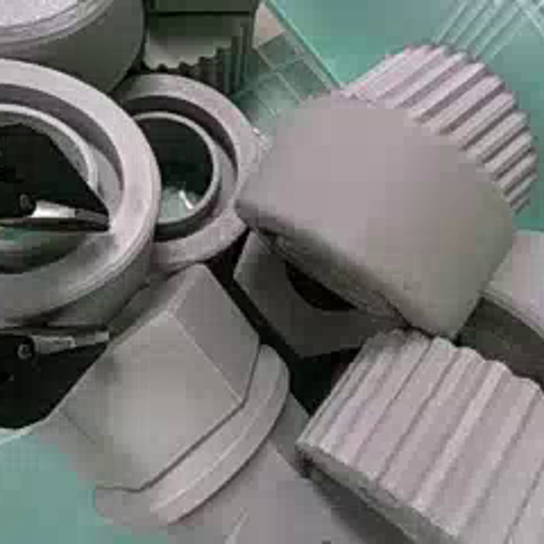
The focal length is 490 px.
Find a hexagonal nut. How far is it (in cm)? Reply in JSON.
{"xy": [162, 391], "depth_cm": 18.4}
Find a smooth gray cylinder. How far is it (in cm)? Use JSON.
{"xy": [366, 198], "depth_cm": 14.8}
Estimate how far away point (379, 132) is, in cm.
15.1
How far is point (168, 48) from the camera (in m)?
0.239
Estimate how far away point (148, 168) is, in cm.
16.4
